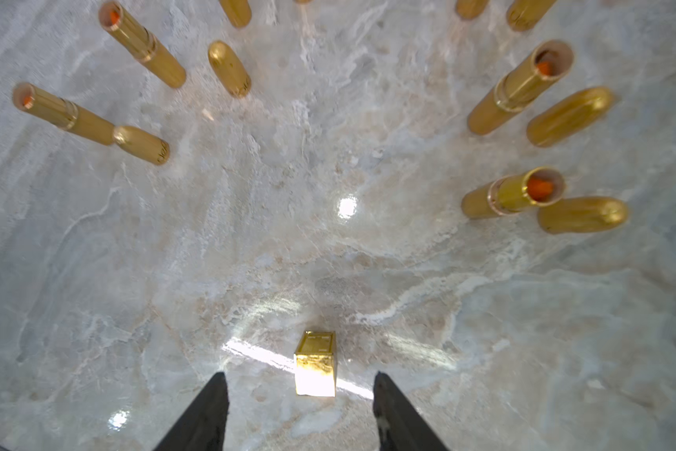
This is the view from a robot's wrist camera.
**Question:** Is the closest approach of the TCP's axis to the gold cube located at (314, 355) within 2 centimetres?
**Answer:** nope

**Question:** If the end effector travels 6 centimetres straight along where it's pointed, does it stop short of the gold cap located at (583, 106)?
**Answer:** yep

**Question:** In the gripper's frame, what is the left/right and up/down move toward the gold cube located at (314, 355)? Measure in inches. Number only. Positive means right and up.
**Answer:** [0.2, -1.3]

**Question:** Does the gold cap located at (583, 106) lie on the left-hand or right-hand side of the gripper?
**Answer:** right

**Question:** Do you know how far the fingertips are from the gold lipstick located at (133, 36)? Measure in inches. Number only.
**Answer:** 8.0

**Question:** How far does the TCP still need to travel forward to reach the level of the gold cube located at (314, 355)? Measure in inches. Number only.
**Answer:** 1.6

